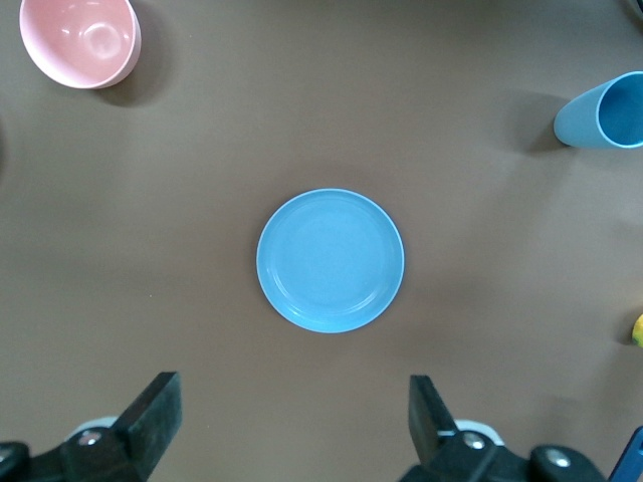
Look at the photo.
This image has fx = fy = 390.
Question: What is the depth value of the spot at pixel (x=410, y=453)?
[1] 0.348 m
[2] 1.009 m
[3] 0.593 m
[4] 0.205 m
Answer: 3

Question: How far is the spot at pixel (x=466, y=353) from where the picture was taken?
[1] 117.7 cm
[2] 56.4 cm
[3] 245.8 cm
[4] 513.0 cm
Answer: 2

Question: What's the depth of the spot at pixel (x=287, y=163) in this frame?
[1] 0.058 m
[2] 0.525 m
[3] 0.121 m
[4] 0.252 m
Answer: 2

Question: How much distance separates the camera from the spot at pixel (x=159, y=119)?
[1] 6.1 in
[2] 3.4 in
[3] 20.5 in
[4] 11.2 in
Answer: 3

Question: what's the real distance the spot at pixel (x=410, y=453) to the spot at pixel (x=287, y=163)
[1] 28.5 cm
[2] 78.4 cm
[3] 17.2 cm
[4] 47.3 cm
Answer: 4

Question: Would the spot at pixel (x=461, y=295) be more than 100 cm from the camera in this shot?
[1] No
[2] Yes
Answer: 1

